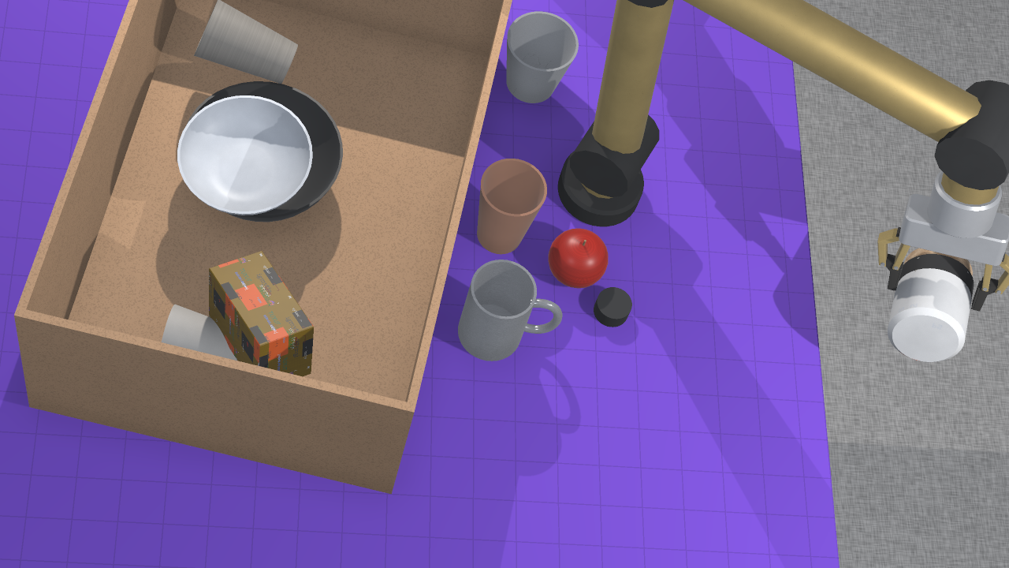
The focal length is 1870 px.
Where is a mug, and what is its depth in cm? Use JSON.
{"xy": [501, 298], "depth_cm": 213.4}
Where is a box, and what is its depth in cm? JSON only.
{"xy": [260, 315], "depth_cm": 194.0}
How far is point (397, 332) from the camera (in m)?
2.116
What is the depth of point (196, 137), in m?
2.105
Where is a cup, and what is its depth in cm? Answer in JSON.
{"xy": [511, 196], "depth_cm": 217.5}
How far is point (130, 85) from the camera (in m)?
2.090
